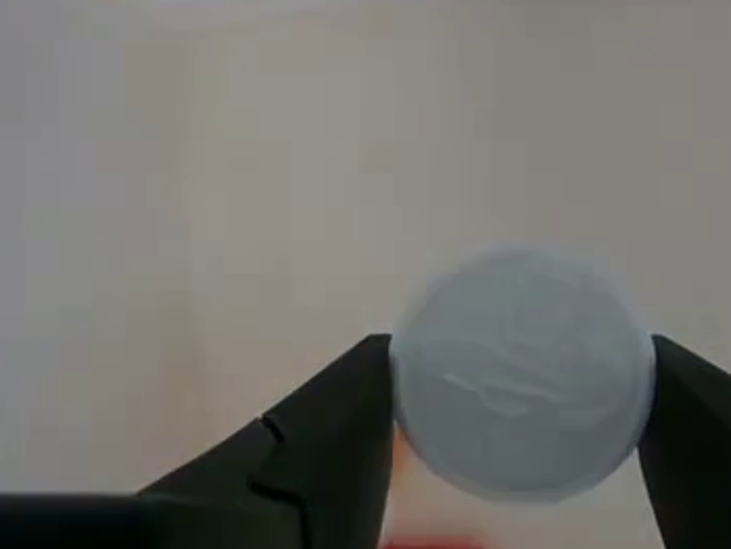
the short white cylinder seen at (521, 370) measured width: 3.6 centimetres
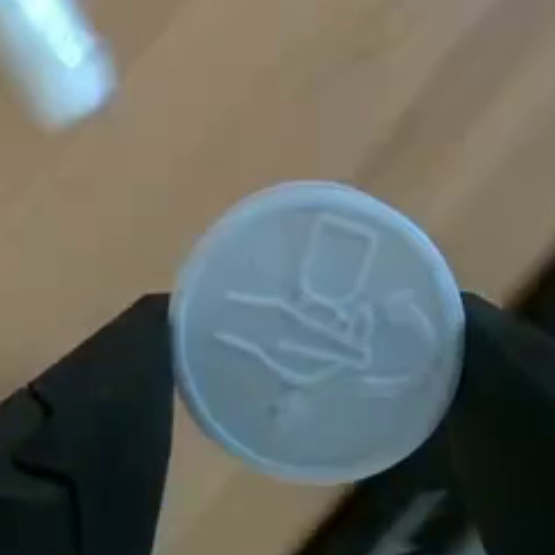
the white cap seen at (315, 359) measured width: 3.9 centimetres
